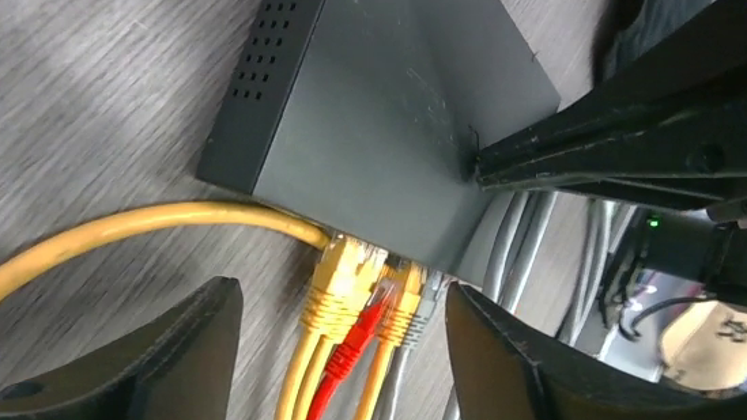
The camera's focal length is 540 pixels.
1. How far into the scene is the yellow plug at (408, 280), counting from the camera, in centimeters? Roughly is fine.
20 cm
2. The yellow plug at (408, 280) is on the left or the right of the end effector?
Right
